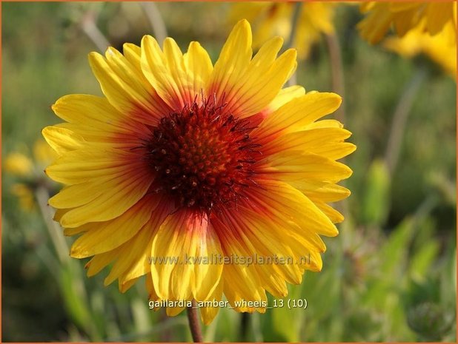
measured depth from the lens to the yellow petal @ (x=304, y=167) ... 0.215 metres
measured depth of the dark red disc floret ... 0.222 metres
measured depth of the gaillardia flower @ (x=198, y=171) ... 0.222 metres
